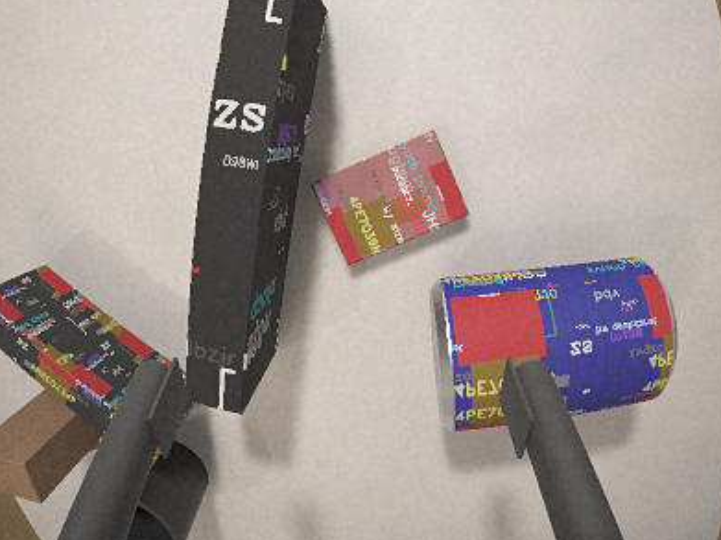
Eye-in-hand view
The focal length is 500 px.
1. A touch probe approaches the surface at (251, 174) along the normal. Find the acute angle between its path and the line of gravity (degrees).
0°
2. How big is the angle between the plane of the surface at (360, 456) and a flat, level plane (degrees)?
0°
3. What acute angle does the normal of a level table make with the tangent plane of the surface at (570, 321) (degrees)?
53°
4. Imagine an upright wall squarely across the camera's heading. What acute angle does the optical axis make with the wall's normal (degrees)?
74°
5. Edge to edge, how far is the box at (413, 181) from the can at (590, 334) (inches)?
0.9 inches
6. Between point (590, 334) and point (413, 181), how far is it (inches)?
4.3 inches
